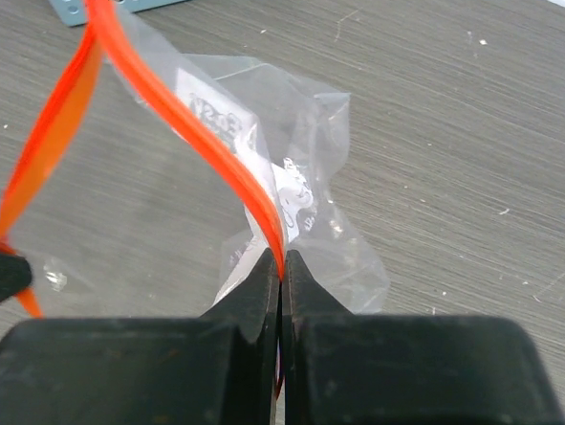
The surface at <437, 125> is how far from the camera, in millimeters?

399

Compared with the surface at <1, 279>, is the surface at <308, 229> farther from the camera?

yes

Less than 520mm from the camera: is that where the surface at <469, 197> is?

yes

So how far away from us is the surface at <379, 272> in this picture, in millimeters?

345

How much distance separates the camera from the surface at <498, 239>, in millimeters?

370

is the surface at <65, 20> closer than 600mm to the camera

yes

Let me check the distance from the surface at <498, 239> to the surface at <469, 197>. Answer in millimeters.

50

